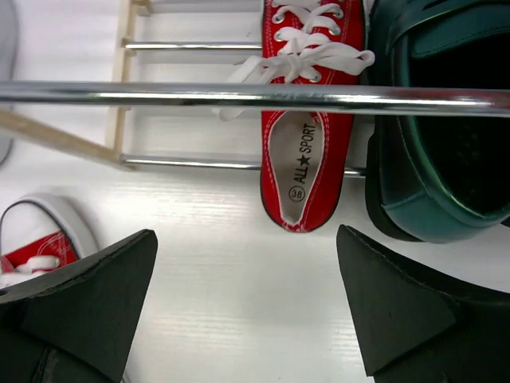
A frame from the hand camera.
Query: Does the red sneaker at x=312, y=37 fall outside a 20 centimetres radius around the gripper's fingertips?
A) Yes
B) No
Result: B
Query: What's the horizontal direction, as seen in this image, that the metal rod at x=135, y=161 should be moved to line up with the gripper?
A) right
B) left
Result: A
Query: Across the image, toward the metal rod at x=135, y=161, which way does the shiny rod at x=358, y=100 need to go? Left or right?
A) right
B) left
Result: B
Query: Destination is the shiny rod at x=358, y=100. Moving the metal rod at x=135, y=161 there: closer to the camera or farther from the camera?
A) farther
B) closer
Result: B
